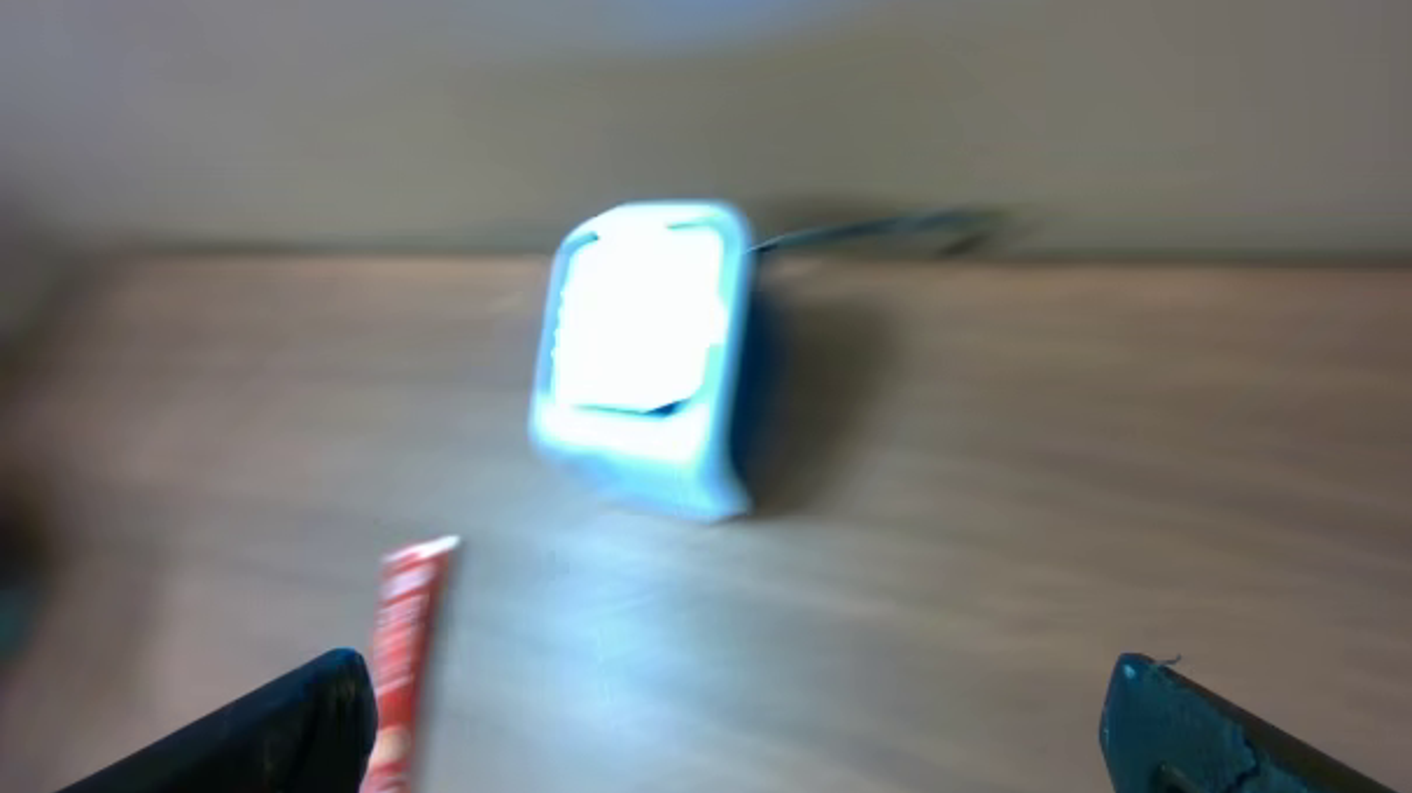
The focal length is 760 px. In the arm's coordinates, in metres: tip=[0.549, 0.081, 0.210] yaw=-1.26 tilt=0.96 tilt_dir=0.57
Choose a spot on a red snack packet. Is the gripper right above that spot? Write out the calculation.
Red snack packet: pixel (416, 565)
Spot straight below the gripper: (949, 767)
Error right in the picture ≈ -0.276 m
Error up in the picture ≈ 0.104 m
Picture right, in the arm's axes = (cos(yaw), sin(yaw)) = (cos(-1.26), sin(-1.26)) = (0.306, -0.952)
Picture up, in the arm's axes = (-sin(yaw), cos(yaw)) = (0.952, 0.306)
Move = error right * picture right + error up * picture up = -0.276 * (0.306, -0.952) + 0.104 * (0.952, 0.306) = (0.015, 0.295) m
Goal = tip + move = (0.549, 0.081) + (0.015, 0.295) = (0.564, 0.376) m
Length of the move = sqrt(0.015^2 + 0.295^2) = 0.295 m
Lined up (within 0.02 m)? 0.295 >= 0.02, so no
